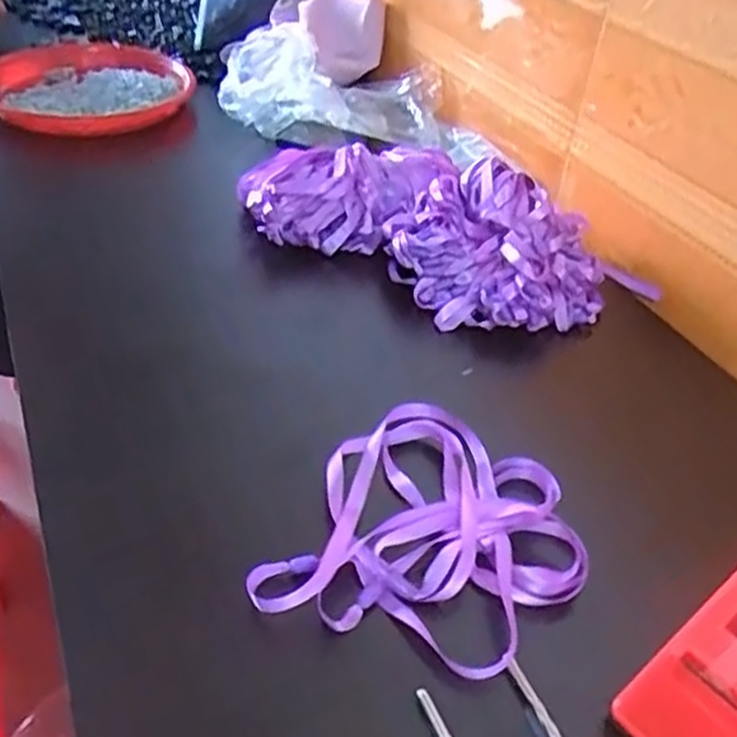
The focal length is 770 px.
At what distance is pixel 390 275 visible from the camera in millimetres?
666

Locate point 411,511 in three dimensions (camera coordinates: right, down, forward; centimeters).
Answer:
(2.5, 8.1, 44.2)

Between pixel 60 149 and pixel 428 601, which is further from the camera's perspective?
pixel 60 149

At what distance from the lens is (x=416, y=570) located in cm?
42.9

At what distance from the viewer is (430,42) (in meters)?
0.995

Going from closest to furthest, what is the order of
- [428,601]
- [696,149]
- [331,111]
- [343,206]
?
[428,601] → [696,149] → [343,206] → [331,111]

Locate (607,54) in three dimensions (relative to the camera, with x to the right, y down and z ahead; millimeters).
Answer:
(209, -275, 674)

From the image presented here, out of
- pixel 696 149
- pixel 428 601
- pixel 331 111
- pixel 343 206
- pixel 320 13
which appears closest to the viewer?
pixel 428 601

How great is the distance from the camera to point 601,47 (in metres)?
0.676

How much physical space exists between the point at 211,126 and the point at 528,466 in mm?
617

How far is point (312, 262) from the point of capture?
68.3cm

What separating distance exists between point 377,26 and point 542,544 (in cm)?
74.7

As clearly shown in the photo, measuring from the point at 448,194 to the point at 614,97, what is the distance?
0.584 feet

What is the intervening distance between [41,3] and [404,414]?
99.1 cm

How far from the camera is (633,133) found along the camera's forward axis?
0.667m

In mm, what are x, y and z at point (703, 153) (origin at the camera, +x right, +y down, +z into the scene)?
(268, -172, 619)

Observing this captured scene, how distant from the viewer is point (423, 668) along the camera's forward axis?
39.1cm

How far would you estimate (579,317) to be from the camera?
630 millimetres

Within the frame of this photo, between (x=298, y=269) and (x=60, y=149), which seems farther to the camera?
(x=60, y=149)

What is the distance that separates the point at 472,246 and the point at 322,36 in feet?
1.548

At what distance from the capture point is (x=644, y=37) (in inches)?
24.56

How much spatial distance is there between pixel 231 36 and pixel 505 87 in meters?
0.374

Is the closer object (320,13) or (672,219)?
(672,219)
